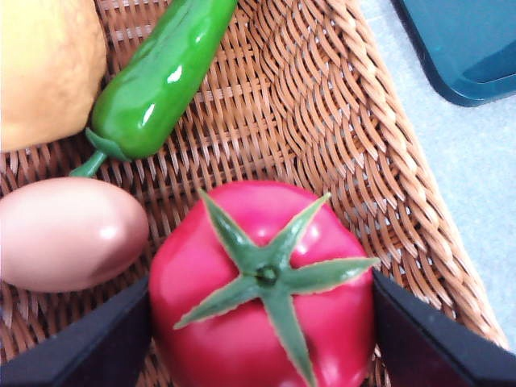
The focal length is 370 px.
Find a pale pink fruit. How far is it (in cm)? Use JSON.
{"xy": [68, 234], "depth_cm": 13.2}
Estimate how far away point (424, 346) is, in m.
0.09
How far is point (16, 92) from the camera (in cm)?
13.2
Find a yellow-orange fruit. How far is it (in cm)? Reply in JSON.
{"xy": [44, 68], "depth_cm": 13.5}
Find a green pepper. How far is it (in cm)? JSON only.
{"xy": [165, 76], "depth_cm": 16.0}
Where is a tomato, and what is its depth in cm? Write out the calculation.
Position in the image: (266, 323)
Opposite edges: (149, 284), (371, 284)
Size in pixels = 371 - 149 = 222 px
Physical size: about 6.7 cm
Depth = focal length * physical size / size in pixels = 370 * 6.7 / 222 = 11.2 cm
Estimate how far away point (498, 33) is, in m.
0.23
